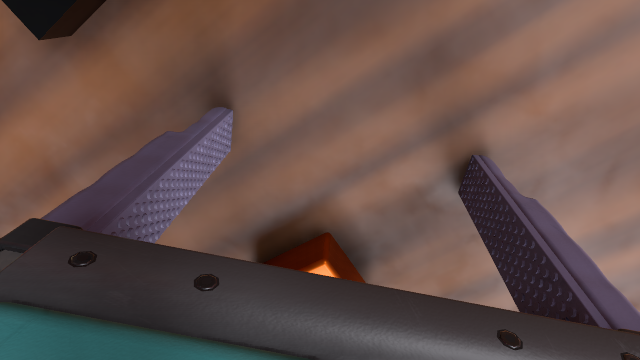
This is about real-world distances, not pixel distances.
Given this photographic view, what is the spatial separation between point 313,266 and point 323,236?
0.080ft

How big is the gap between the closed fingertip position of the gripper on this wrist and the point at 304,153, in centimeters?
2.4

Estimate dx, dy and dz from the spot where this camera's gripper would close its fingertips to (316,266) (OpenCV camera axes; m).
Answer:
(-0.017, 0.063, 0.000)

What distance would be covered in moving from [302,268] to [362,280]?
49 mm

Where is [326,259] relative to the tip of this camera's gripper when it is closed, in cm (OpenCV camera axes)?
(-1.2, 5.9, 0.0)

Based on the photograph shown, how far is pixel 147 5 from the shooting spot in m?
0.184

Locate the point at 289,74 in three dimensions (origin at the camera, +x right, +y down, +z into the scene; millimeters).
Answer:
(-16, -54, 192)

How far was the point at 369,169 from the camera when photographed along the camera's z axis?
211 mm

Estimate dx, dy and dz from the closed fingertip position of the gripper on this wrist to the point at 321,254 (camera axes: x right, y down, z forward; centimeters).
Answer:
(-1.5, 5.7, 0.4)

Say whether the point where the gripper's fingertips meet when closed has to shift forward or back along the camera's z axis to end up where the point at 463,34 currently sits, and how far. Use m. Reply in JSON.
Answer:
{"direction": "back", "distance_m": 0.030}

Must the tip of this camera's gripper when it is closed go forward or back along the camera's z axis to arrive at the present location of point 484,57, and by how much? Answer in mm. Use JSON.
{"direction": "back", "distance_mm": 26}

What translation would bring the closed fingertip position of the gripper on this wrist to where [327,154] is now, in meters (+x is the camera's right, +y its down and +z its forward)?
(-0.011, 0.001, 0.003)

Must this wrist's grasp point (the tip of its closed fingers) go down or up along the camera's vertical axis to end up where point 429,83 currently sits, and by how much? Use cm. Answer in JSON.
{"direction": "up", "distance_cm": 3.3}

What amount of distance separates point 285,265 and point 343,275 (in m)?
0.035

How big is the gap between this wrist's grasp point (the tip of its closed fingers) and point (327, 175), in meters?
0.019

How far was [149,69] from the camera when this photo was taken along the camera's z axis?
198 mm

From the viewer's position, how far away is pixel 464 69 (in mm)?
184

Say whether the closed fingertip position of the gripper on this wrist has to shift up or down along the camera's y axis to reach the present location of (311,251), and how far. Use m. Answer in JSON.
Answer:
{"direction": "down", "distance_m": 0.057}

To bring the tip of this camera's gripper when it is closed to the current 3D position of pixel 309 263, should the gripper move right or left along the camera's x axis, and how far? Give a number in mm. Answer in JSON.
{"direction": "left", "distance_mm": 21}

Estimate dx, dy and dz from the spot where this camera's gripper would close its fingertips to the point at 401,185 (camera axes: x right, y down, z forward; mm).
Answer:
(31, 18, 7)
